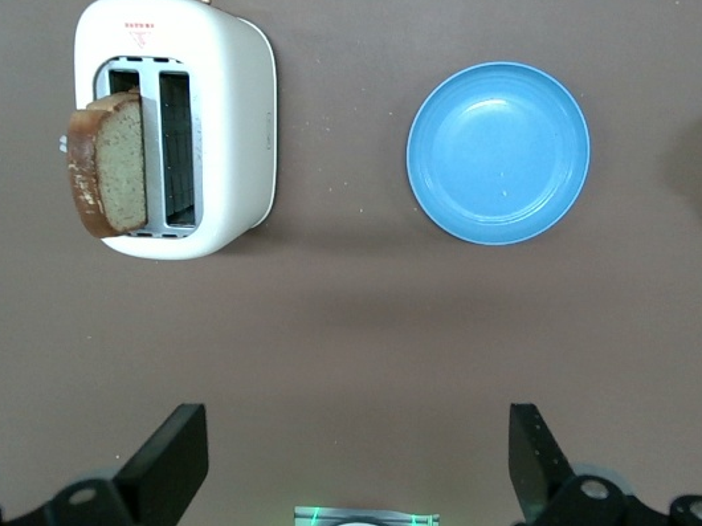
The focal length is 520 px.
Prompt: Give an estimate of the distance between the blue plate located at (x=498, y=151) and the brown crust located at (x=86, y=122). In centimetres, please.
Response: 39.7

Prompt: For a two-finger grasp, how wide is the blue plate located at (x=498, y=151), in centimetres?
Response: 19.8

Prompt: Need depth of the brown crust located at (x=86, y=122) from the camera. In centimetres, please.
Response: 36.0

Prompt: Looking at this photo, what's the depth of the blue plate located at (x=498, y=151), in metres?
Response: 0.574

